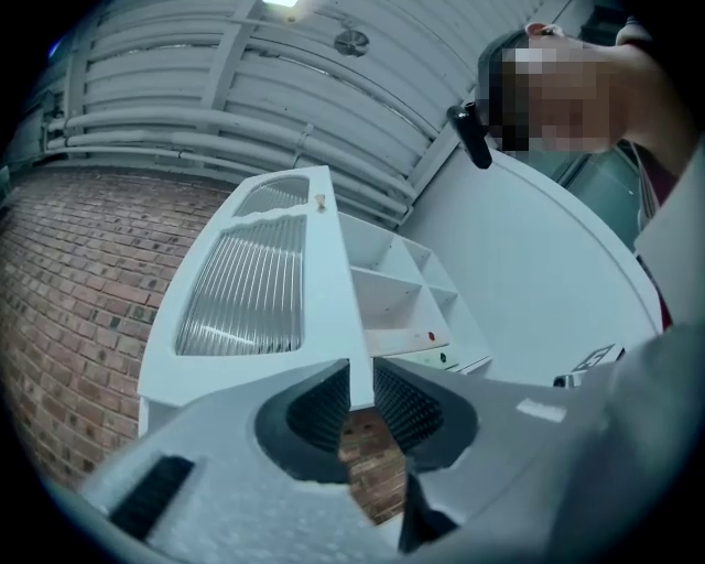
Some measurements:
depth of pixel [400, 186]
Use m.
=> Looks like 1.209 metres.
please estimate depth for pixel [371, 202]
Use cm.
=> Approximately 132.5 centimetres.
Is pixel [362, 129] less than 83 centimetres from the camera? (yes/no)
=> No.
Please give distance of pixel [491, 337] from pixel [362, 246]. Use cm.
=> The distance is about 92.4 centimetres.
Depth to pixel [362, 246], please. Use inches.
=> Estimated at 32.2 inches.
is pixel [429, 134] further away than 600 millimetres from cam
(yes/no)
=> Yes.
